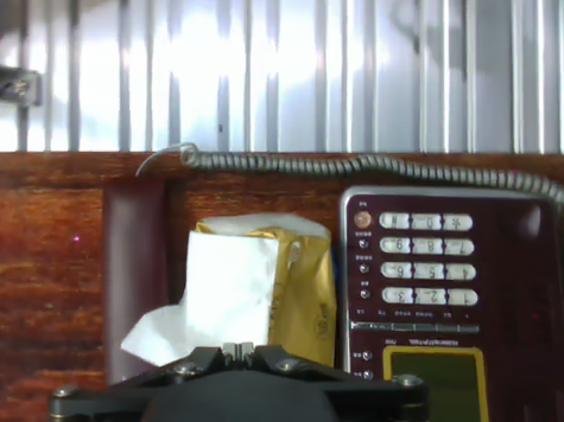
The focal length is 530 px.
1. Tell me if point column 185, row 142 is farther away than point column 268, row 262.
Yes.
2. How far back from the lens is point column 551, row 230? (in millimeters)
413 mm.
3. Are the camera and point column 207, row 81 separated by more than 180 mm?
Yes.
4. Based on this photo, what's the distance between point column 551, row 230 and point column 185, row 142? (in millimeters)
282 mm.
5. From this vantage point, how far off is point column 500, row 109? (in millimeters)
449 mm.
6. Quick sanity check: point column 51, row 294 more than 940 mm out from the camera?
No.
